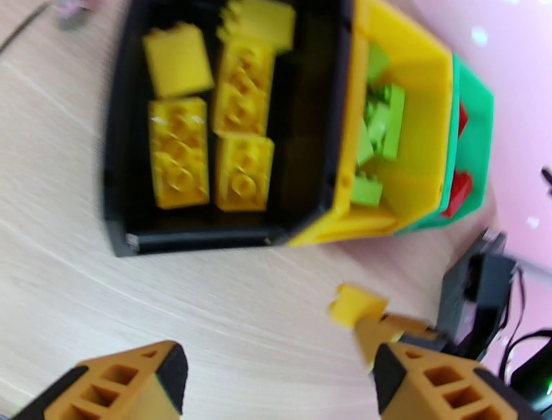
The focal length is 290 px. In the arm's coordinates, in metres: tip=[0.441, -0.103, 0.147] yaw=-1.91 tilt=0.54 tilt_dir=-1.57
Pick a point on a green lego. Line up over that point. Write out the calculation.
Green lego: at (366, 188)
Where the gripper would land: (198, 249)
Gap right in the image ≈ 0.138 m
Gap up in the image ≈ 0.024 m
Image right, in the arm's axes = (cos(yaw), sin(yaw)) = (cos(-1.91), sin(-1.91)) = (-0.333, -0.943)
Image up, in the arm's axes = (-sin(yaw), cos(yaw)) = (0.943, -0.333)
Move = gap right × image right + gap up × image up = 0.138 × (-0.333, -0.943) + 0.024 × (0.943, -0.333) = (-0.023, -0.138) m
Target = tip + move = (0.441, -0.103) + (-0.023, -0.138) = (0.418, -0.241) m
Length of the move = √((-0.023)² + (-0.138)²) = 0.140 m
Lined up before moving (within 0.02 m)? 0.140 ≥ 0.02, so no
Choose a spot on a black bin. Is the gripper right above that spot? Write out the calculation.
Black bin: at (309, 83)
Where the gripper would land: (198, 249)
Gap right in the image ≈ 0.066 m
Gap up in the image ≈ 0.099 m
Image right, in the arm's axes = (cos(yaw), sin(yaw)) = (cos(-1.91), sin(-1.91)) = (-0.333, -0.943)
Image up, in the arm's axes = (-sin(yaw), cos(yaw)) = (0.943, -0.333)
Move = gap right × image right + gap up × image up = 0.066 × (-0.333, -0.943) + 0.099 × (0.943, -0.333) = (0.071, -0.095) m
Target = tip + move = (0.441, -0.103) + (0.071, -0.095) = (0.512, -0.198) m
Length of the move = √(0.071² + (-0.095)²) = 0.119 m
Lined up (within 0.02 m)? 0.119 ≥ 0.02, so no
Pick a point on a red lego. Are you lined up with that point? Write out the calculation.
Red lego: at (462, 181)
Where the gripper would land: (198, 249)
Gap right in the image ≈ 0.265 m
Gap up in the image ≈ 0.029 m
Image right, in the arm's axes = (cos(yaw), sin(yaw)) = (cos(-1.91), sin(-1.91)) = (-0.333, -0.943)
Image up, in the arm's axes = (-sin(yaw), cos(yaw)) = (0.943, -0.333)
Move = gap right × image right + gap up × image up = 0.265 × (-0.333, -0.943) + 0.029 × (0.943, -0.333) = (-0.061, -0.260) m
Target = tip + move = (0.441, -0.103) + (-0.061, -0.260) = (0.380, -0.363) m
Length of the move = √((-0.061)² + (-0.260)²) = 0.267 m
Lined up (within 0.02 m)? 0.267 ≥ 0.02, so no
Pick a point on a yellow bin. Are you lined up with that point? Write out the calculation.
Yellow bin: at (420, 61)
Where the gripper would land: (198, 249)
Gap right in the image ≈ 0.192 m
Gap up in the image ≈ 0.142 m
Image right, in the arm's axes = (cos(yaw), sin(yaw)) = (cos(-1.91), sin(-1.91)) = (-0.333, -0.943)
Image up, in the arm's axes = (-sin(yaw), cos(yaw)) = (0.943, -0.333)
Move = gap right × image right + gap up × image up = 0.192 × (-0.333, -0.943) + 0.142 × (0.943, -0.333) = (0.070, -0.228) m
Target = tip + move = (0.441, -0.103) + (0.070, -0.228) = (0.511, -0.331) m
Length of the move = √(0.070² + (-0.228)²) = 0.239 m
Lined up (within 0.02 m)? 0.239 ≥ 0.02, so no
